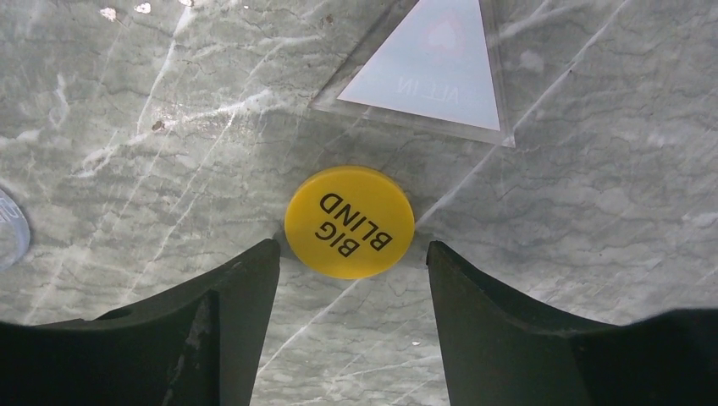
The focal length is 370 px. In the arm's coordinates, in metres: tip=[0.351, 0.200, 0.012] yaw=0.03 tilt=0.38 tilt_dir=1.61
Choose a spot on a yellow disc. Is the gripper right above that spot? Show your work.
Yellow disc: pixel (350, 216)
Where the gripper would land: (351, 247)
Error right in the picture ≈ -0.001 m
Error up in the picture ≈ 0.016 m
Picture right, in the arm's axes = (cos(yaw), sin(yaw)) = (cos(0.03), sin(0.03)) = (1.000, 0.030)
Picture up, in the arm's axes = (-sin(yaw), cos(yaw)) = (-0.030, 1.000)
Move = error right × picture right + error up × picture up = -0.001 × (1.000, 0.030) + 0.016 × (-0.030, 1.000) = (-0.001, 0.016) m
Goal = tip + move = (0.351, 0.200) + (-0.001, 0.016) = (0.350, 0.216) m
Length of the move = √((-0.001)² + 0.016²) = 0.016 m
Lined up (within 0.02 m)? 0.016 < 0.02, so yes
